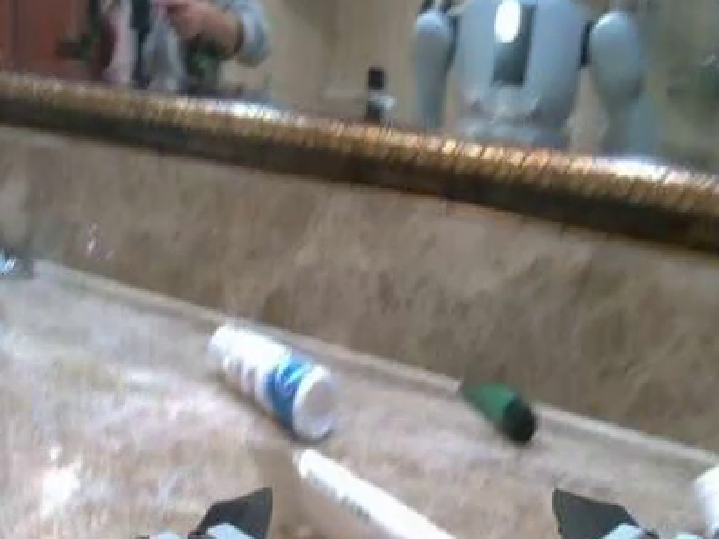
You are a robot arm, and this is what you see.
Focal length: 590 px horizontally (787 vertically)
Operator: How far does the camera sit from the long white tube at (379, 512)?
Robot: Depth: 29.5 centimeters.
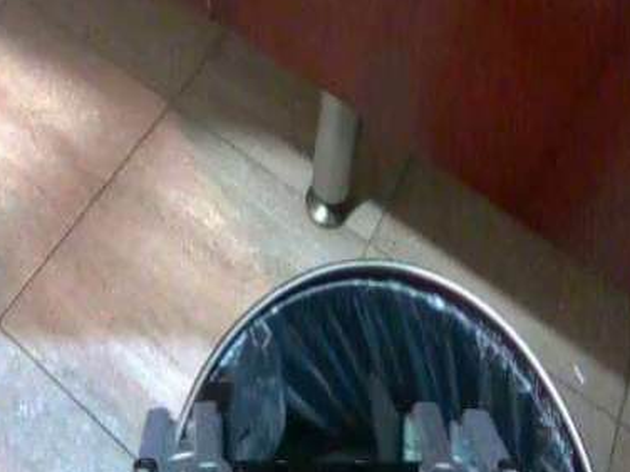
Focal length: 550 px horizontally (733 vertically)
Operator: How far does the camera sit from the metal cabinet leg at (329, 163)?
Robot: Depth: 67.5 centimeters.
